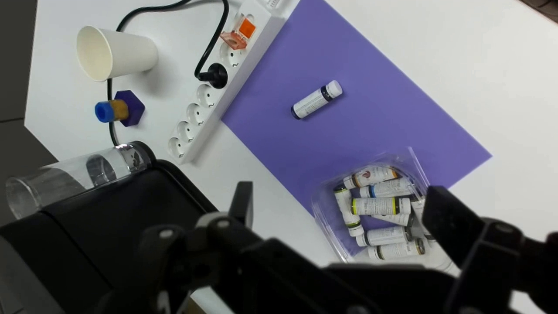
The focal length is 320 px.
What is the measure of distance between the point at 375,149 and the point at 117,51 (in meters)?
0.429

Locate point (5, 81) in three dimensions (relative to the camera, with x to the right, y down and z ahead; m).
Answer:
(-1.107, -0.313, 1.292)

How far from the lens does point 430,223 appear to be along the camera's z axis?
155 mm

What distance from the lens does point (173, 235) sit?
10.6 cm

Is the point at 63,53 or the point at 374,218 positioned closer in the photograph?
the point at 374,218

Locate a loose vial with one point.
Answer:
(315,101)

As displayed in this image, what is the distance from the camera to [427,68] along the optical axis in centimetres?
40.3

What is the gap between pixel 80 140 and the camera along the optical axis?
31.02 inches

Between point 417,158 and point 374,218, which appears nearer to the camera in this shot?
point 417,158

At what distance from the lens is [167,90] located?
0.615 meters

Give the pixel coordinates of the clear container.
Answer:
(327,209)

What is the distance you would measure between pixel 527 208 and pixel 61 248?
62.4cm

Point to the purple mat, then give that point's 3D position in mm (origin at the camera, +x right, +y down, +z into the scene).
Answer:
[374, 118], at (133, -57, 450)

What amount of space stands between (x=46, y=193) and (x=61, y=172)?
5.5cm

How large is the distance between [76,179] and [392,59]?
0.554 metres

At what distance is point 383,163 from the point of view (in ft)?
1.520

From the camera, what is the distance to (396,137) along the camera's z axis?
0.445 metres

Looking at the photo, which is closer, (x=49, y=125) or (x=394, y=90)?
(x=394, y=90)

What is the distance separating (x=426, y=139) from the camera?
0.428 meters

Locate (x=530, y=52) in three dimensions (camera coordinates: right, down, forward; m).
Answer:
(0.276, -0.118, 0.354)
